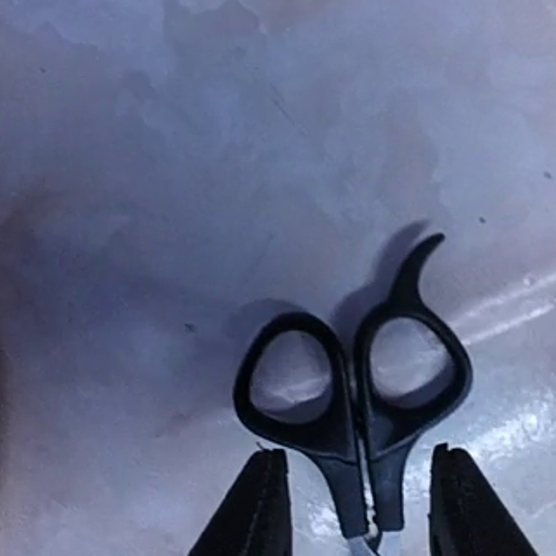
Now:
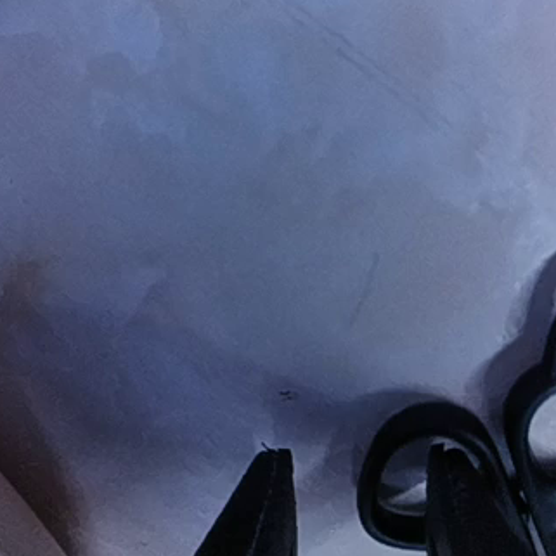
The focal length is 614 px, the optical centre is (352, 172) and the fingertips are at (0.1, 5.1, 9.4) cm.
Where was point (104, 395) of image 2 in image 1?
[58, 305]
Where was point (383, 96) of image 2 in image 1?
[296, 134]
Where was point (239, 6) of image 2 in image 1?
[224, 61]
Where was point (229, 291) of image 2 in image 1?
[173, 239]
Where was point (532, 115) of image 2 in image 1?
[385, 165]
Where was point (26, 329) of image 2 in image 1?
[16, 245]
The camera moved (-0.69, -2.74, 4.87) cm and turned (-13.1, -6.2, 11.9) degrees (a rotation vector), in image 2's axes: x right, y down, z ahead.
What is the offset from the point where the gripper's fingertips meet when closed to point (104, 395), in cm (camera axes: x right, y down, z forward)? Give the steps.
Same point in image 1: (58, 305)
Lens distortion: noticeable, but triangulation still works here
Corrected for the turn = (58, 305) rotated by (13.1, 6.2, -11.9) degrees = (160, 208)
Shift in y = 208 - 395 = -187 px
Pixels from centre = 208 - 172 = 36 px
Depth = (focal length · move down - pixels from centre · move ahead) / shift = (614 · (-2.74) - 36 · 4.87) / (-187) = (-1682.36 - 175.32) / (-187) = -1857.68 / (-187) = 9.9 cm
Right of the camera ≈ -4.5 cm
Down from the camera ≈ 4.0 cm
Offset = (right, down, depth) - fingertips = (-4.5, 4.0, 9.9) - (0.1, 5.1, 9.4) = (-4.6, -1.1, 0.5) cm
Between the fingers? maybe
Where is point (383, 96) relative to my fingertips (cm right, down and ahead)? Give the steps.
Same point in image 1: (296, 134)
Lens distortion: small
Corrected for the turn = (296, 134) rotated by (13.1, 6.2, -11.9) degrees = (340, -4)
Shift in y = -4 - 96 = -100 px
Pixels from centre = -4 - 172 = -176 px
Depth = (focal length · move down - pixels from centre · move ahead) / shift = (614 · (-2.74) - (-176) · 4.87) / (-100) = (-1682.36 - (-857.12)) / (-100) = -825.24 / (-100) = 8.3 cm
Right of the camera = (x - centre x) · depth / focal length = (383 - 352) · 8.3 / 614 = 0.4 cm
Down from the camera = (y - centre y) · depth / focal length = (96 - 172) · 8.3 / 614 = -1.0 cm
Offset = (right, down, depth) - fingertips = (0.4, -1.0, 8.3) - (0.1, 5.1, 9.4) = (0.3, -6.1, -1.1) cm
Between the fingers? no
